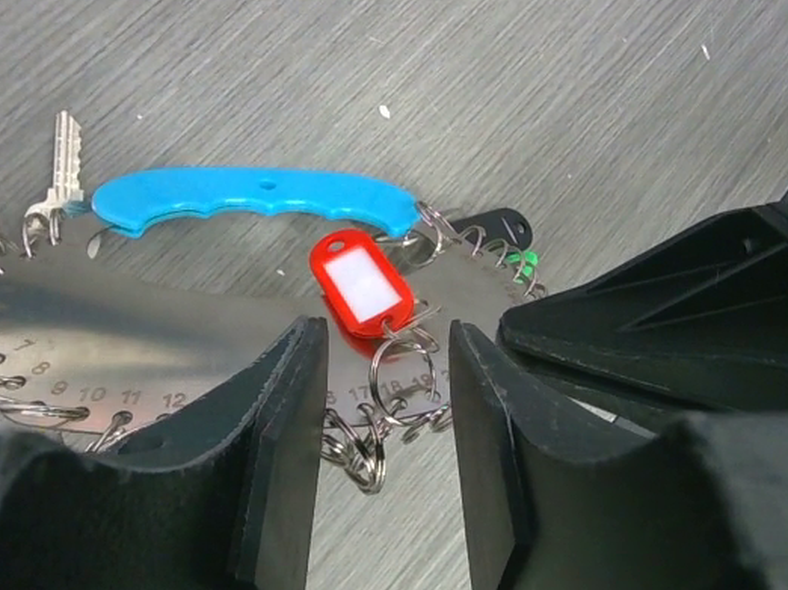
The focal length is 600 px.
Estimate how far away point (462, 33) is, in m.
0.26
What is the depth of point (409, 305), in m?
0.18
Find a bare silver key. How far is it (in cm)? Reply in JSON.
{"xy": [64, 195], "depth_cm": 20.8}
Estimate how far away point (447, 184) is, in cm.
26.1
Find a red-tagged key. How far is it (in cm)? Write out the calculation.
Position in the image: (366, 290)
Edges: (331, 303), (392, 264)
Span in pixels = sqrt((392 - 331)^2 + (303 - 264)^2) = 72 px
Physical span: about 2.3 cm
Depth = focal length * physical span / span in pixels = 600 * 2.3 / 72 = 19.2 cm
